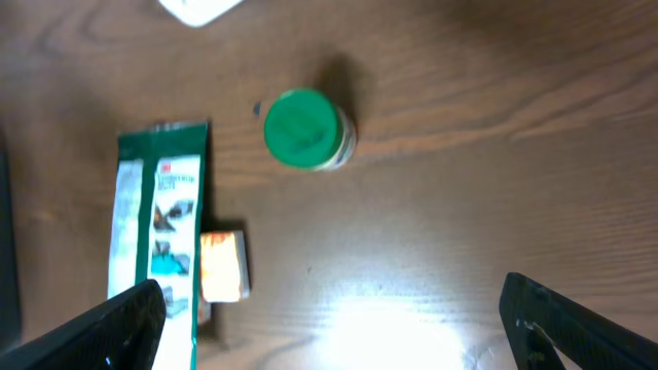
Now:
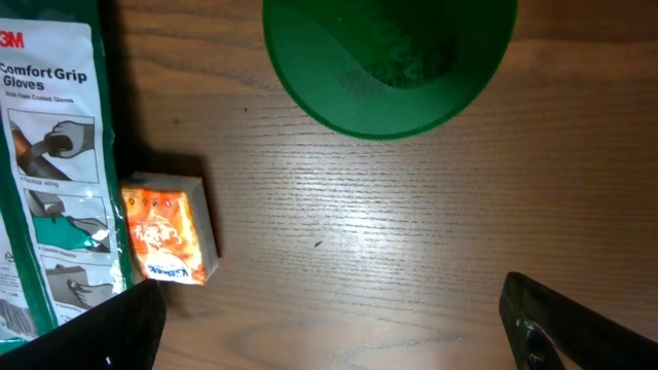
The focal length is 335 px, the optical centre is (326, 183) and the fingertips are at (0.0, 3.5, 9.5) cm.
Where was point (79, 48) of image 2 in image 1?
[193, 165]
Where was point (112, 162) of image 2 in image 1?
[199, 220]
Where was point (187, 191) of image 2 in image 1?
[234, 233]
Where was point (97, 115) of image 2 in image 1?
[195, 196]
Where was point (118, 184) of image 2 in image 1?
[199, 233]
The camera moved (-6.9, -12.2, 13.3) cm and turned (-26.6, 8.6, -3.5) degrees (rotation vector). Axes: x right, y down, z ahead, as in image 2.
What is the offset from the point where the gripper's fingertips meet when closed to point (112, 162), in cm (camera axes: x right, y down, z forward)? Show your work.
Match in image 1: (199, 220)
Lens distortion: small
Without the rotation = (199, 220) rotated by (26.6, -8.6, 3.5) degrees = (128, 44)
Disparity in y = 44 − 162 = -118 px
Pixels from centre = 44 − 183 = -139 px
Depth = (focal length × move down − pixels from centre × move ahead) / disparity = (335 × (-12.2) − (-139) × 13.3) / (-118) = (-4087 − (-1848.7)) / (-118) = -2238.3 / (-118) = 19.0 cm
Right of the camera = (x − centre x) × depth / focal length = (112 − 326) × 19.0 / 335 = -12.1 cm
Down from the camera = (y − centre y) × depth / focal length = (162 − 183) × 19.0 / 335 = -1.2 cm
Offset = (right, down, depth) − fingertips = (-12.1, -1.2, 19.0) − (0.0, 3.5, 9.5) = (-12.1, -4.7, 9.5) cm
Between the fingers? no
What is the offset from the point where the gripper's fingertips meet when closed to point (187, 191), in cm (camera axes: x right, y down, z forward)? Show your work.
Match in image 1: (234, 233)
Lens distortion: small
Without the rotation = (234, 233) rotated by (26.6, -8.6, 3.5) degrees = (172, 63)
Disparity in y = 63 − 191 = -128 px
Pixels from centre = 63 − 183 = -120 px
Depth = (focal length × move down − pixels from centre × move ahead) / disparity = (335 × (-12.2) − (-120) × 13.3) / (-128) = (-4087 − (-1596)) / (-128) = -2491 / (-128) = 19.5 cm
Right of the camera = (x − centre x) × depth / focal length = (187 − 326) × 19.5 / 335 = -8.1 cm
Down from the camera = (y − centre y) × depth / focal length = (191 − 183) × 19.5 / 335 = 0.5 cm
Offset = (right, down, depth) − fingertips = (-8.1, 0.5, 19.5) − (0.0, 3.5, 9.5) = (-8.1, -3.0, 10.0) cm
Between the fingers? no
